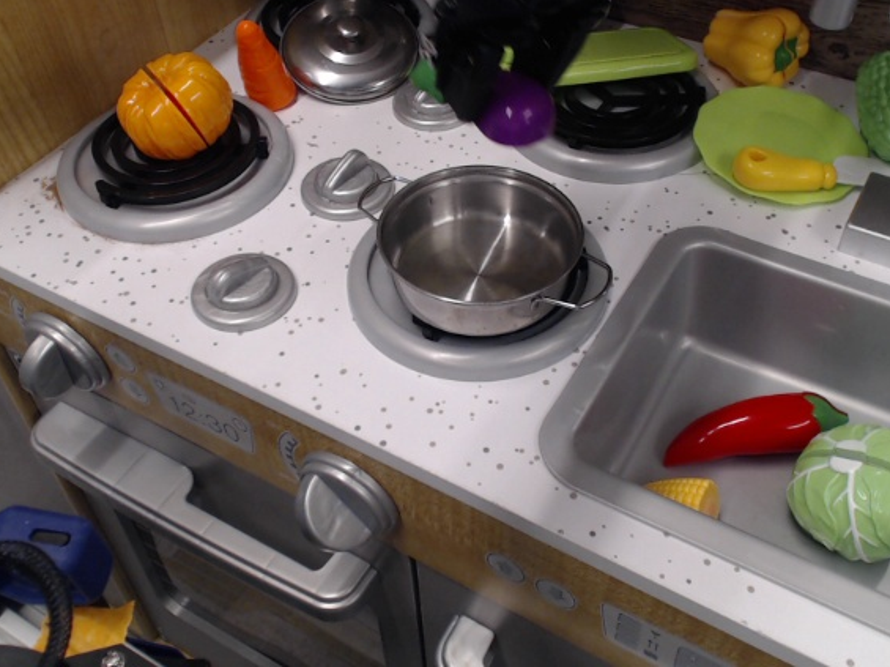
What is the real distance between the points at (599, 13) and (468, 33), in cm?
8.3
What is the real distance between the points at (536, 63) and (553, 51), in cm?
1.6
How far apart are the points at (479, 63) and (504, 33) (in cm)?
2.2
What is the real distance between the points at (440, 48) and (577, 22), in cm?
7.2
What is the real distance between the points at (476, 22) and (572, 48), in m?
0.061
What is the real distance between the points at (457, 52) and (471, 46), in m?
0.008
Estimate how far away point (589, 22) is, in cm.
43.8
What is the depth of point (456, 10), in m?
0.391
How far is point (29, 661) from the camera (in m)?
0.253
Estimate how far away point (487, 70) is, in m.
0.419
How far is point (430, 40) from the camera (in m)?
0.404
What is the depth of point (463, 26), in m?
0.407
